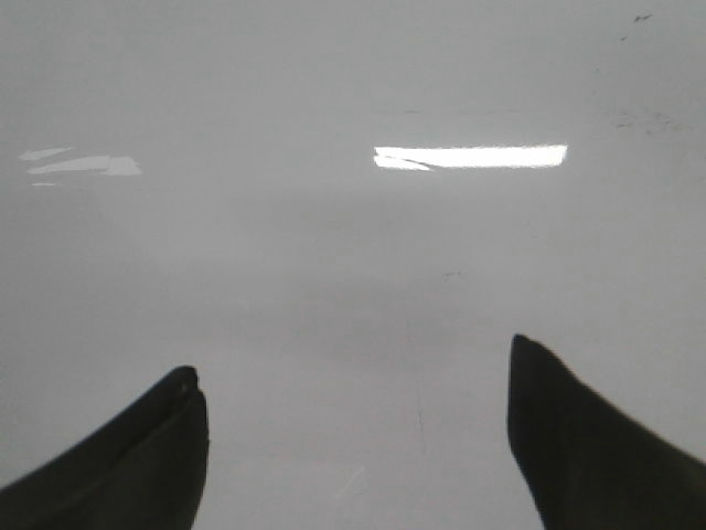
Q1. how far is it the point at (54, 156) to the point at (257, 400)
Answer in centimetres.
A1. 21.1

Q2. Could you tell me how far apart the point at (484, 97) and the point at (137, 125) really are in centimetres?
A2. 21.9

Q3. camera to the point at (54, 156) distance pls
Answer in centimetres.
A3. 36.3

